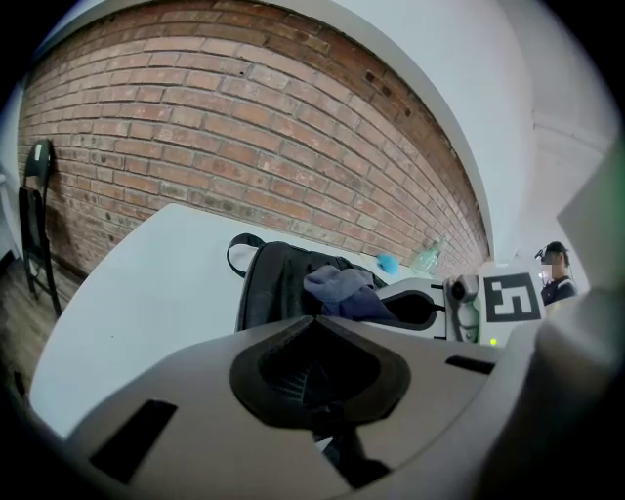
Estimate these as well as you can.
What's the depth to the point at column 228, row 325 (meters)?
0.208 meters

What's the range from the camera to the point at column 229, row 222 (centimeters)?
44.9 centimeters

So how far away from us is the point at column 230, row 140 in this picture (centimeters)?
33.8 centimeters

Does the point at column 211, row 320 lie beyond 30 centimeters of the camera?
No

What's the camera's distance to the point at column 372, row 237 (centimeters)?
67.1 centimeters

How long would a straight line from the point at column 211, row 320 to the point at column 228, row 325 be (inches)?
1.1 inches

